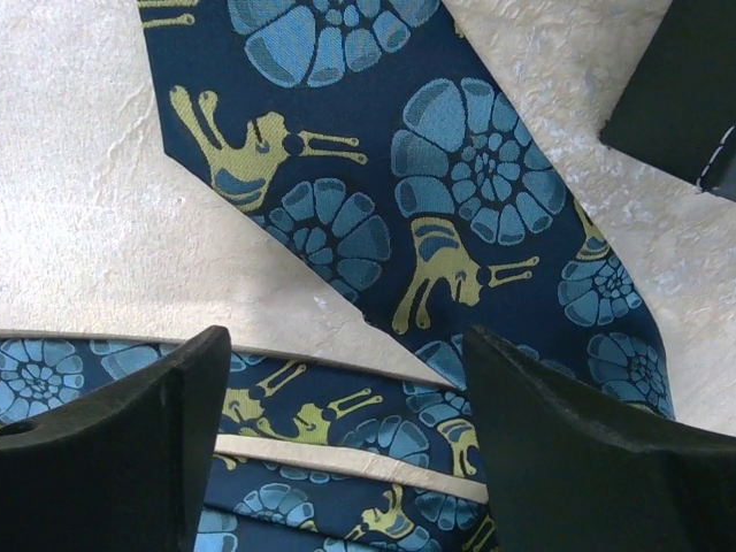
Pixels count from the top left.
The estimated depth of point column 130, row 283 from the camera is 0.157 m.
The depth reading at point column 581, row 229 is 0.166 m.
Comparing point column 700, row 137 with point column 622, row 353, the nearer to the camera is point column 700, row 137.
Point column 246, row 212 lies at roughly 0.152 m from the camera.
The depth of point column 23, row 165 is 0.136 m.
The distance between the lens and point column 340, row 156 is 0.144 m.
